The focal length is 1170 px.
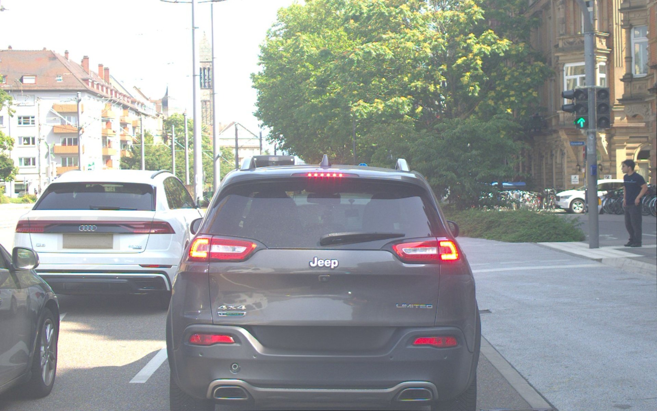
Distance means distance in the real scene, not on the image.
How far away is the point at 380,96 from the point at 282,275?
69.8 m

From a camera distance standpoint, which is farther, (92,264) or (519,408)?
(92,264)

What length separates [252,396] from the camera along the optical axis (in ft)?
20.9

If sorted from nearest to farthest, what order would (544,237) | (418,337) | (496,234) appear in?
(418,337) < (544,237) < (496,234)

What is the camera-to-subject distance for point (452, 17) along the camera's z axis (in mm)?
61956

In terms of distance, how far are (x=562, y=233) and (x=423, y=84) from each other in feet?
116

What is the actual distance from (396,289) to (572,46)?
57.0 m

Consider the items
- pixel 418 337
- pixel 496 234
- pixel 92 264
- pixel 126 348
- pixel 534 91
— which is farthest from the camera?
pixel 534 91

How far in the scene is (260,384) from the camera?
6371 mm

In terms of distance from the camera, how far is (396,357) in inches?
248

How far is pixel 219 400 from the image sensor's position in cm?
640

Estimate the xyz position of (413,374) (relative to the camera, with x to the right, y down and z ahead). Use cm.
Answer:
(47, 92, 629)

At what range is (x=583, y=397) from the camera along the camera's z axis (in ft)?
27.6

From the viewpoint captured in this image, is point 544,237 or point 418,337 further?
point 544,237

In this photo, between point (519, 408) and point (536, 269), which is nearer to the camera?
point (519, 408)

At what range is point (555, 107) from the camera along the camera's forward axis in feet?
224

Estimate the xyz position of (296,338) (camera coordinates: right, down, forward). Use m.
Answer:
(-0.16, 0.74, 6.40)

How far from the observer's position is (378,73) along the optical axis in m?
69.6

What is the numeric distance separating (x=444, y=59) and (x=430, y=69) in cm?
543

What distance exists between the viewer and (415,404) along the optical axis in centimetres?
669

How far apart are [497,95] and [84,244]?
5223 centimetres

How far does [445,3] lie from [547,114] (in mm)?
10023

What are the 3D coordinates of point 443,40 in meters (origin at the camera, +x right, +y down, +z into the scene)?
(6.24, -8.49, 62.32)
